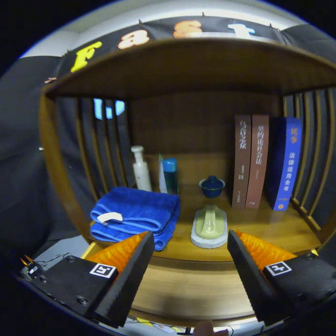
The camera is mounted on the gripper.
Q1. Depth ordering question: the dark blue lidded cup seen at (211, 186) in front of the countertop seen at (262, 223) relative to the camera?
[A] Yes
[B] No
A1. [B] No

Q2. what depth is the spot at (211, 211) at
[A] 825mm
[B] 287mm
[C] 169mm
[D] 486mm
A2. [B] 287mm

Q3. What is the true 3D distance from the folded blue towel seen at (136, 214) to the dark blue lidded cup seen at (211, 186)?
[A] 228mm
[B] 65mm
[C] 122mm
A3. [A] 228mm

Q4. Pick the farther one: the folded blue towel seen at (136, 214) or the small teal box seen at (168, 175).
[A] the folded blue towel
[B] the small teal box
A4. [B] the small teal box

Q5. How far is it from the spot at (257, 117) over to the white bottle seen at (141, 168)?
[A] 957mm
[B] 332mm
[C] 564mm
[D] 196mm
A5. [B] 332mm

Q6. Depth estimate for the white bottle seen at (141, 168), please.
[A] 275mm
[B] 433mm
[C] 174mm
[D] 682mm
A6. [B] 433mm

Q7. Identify whichever of the spot at (117, 271) and the spot at (194, 63) lies farther from the camera.
[A] the spot at (117, 271)
[B] the spot at (194, 63)
A7. [B] the spot at (194, 63)

Q8. How far does the camera sit from the spot at (201, 97)?
[A] 900mm
[B] 97mm
[C] 204mm
[D] 429mm
A8. [D] 429mm

